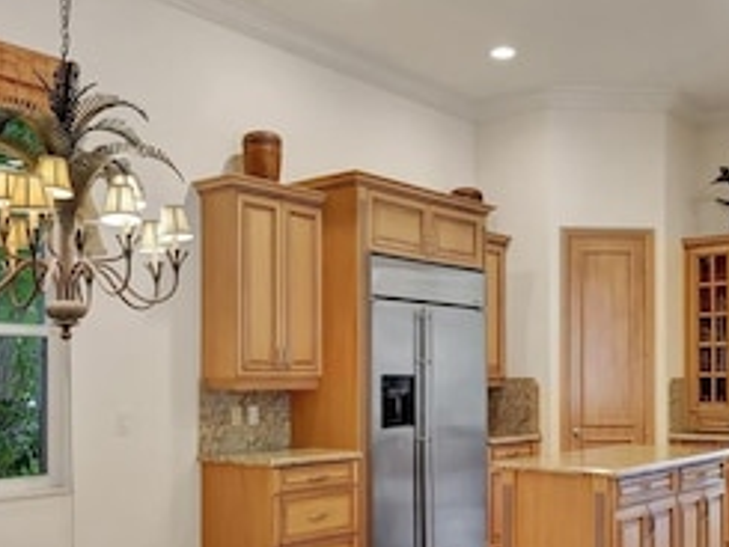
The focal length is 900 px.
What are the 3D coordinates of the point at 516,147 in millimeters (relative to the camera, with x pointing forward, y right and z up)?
(7059, 1198, 965)

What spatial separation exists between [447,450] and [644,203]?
2539 mm

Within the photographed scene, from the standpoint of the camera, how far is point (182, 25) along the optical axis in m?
5.18

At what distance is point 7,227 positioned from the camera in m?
3.04

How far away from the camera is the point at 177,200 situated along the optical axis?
5.04 meters

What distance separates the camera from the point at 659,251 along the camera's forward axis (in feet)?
22.1

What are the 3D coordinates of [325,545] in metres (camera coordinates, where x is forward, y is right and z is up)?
(4.91, -0.20, -1.52)

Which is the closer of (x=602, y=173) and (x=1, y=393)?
(x=1, y=393)

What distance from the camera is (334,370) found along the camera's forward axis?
5.34m

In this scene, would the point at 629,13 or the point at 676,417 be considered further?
the point at 676,417

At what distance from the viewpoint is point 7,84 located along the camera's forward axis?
173 inches

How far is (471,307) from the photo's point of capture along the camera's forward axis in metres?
6.05

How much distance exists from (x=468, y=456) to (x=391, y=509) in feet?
2.63

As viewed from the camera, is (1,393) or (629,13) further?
(629,13)

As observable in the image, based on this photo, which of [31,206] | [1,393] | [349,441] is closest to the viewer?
[31,206]

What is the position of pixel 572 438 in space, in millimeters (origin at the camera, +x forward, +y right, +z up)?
(6665, 1587, -1256)

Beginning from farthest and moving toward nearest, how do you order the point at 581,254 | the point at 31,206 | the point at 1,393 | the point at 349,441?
the point at 581,254 → the point at 349,441 → the point at 1,393 → the point at 31,206

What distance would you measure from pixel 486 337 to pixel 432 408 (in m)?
0.91

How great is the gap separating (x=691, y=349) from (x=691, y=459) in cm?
230

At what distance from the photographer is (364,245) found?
5.34 metres

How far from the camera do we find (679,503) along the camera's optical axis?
182 inches

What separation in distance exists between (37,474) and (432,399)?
2.37m

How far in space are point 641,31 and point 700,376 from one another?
2681mm
